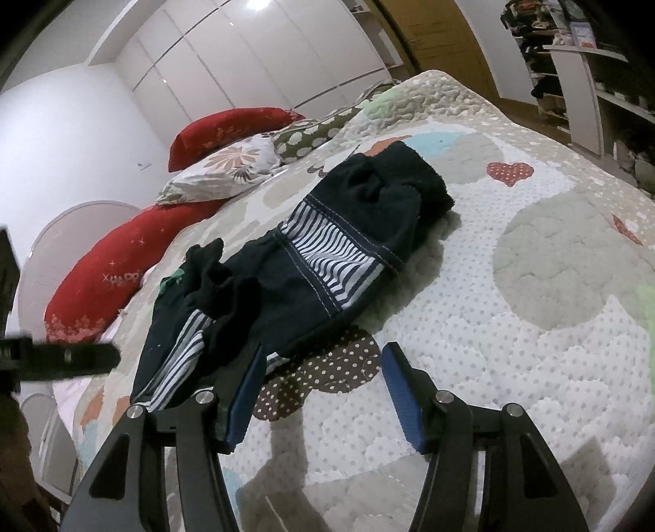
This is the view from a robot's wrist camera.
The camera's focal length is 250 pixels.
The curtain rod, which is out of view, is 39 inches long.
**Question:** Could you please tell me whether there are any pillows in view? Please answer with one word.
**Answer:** Yes

**Question:** Taking the spot at (177, 418) as the reference, how far behind it is the spot at (196, 172) in depth? Measure in inches. Number only.
**Answer:** 24.2

**Question:** Length of the straight line joining the heart-patterned quilted bed seen at (532, 327) and the spot at (196, 172)? Measure in inches. Number only.
**Answer:** 34.0

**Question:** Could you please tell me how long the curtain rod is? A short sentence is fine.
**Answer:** The curtain rod is 39 inches long.

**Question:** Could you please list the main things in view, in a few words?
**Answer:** Bed, quilt, pillows, dark garment, gripper jaws, shelves

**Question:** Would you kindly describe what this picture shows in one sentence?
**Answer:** A black garment with striped sections lies on a patterned quilt on a bed, with pillows behind it and black gripper jaws in the foreground.

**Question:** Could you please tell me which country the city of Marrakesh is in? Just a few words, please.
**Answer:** Morocco

